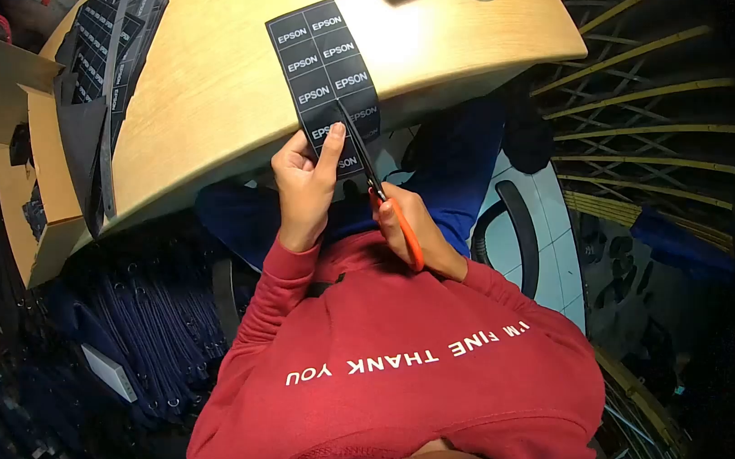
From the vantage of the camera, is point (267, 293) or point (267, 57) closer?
point (267, 57)

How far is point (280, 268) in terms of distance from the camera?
294mm

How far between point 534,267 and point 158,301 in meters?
0.85

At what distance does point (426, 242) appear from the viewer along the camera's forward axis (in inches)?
12.32

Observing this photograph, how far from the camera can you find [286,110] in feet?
0.84

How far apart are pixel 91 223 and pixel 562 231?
4.909ft

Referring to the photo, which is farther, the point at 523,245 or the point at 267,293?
the point at 523,245

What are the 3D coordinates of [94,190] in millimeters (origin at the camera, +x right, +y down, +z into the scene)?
(-385, -54, 250)

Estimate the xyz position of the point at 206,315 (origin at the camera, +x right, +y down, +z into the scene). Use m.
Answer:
(-0.432, 0.241, 0.642)

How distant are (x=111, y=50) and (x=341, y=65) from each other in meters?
0.38

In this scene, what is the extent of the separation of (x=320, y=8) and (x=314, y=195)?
0.699ft

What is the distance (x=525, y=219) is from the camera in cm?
47.4

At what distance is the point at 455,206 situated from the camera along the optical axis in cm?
53.3

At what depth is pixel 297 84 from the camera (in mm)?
249

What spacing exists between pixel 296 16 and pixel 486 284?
15.39 inches

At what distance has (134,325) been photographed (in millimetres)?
436

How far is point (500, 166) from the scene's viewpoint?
3.206 ft

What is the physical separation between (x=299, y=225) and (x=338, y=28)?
21.7cm

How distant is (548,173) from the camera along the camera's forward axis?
0.99 meters

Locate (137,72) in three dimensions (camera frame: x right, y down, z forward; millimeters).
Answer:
(-306, -217, 234)
